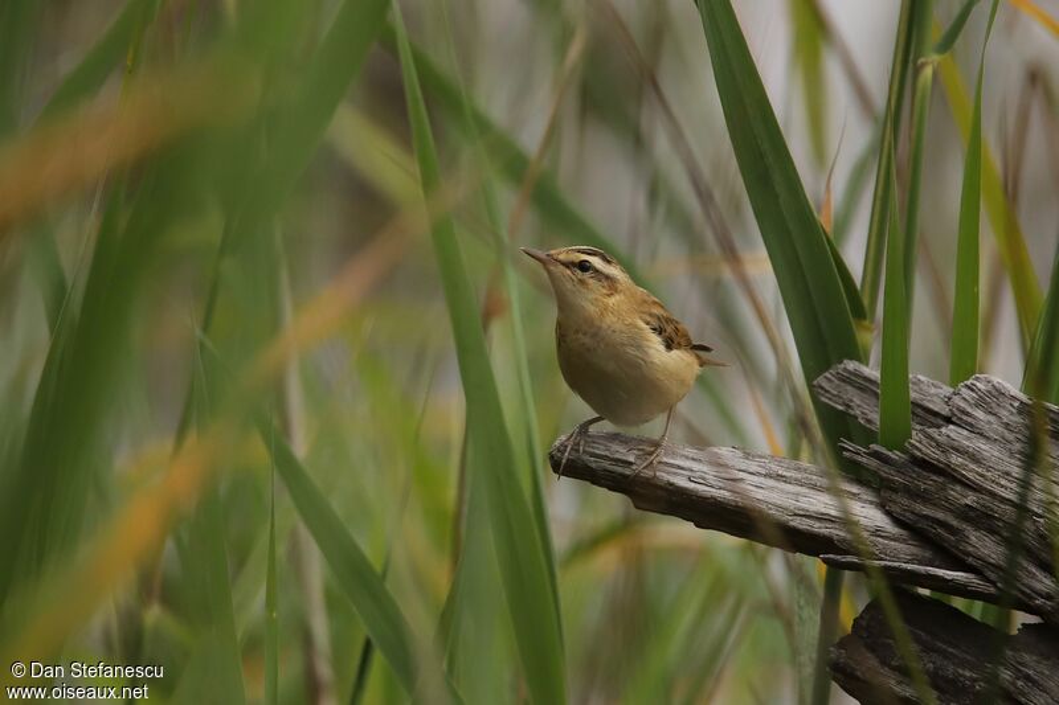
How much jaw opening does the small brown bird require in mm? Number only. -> 59
